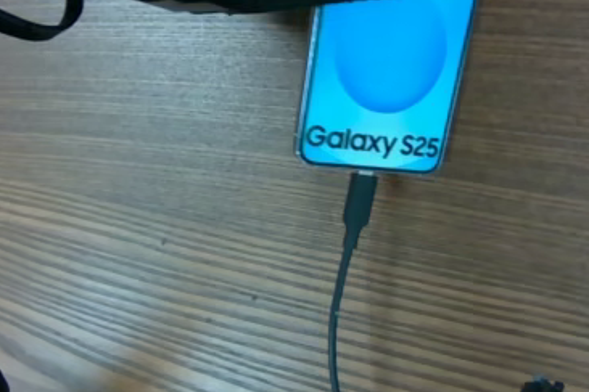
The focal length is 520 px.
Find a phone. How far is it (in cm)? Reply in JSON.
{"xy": [390, 40], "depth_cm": 21.9}
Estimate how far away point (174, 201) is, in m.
0.30
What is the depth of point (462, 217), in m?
0.24
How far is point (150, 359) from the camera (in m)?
0.33
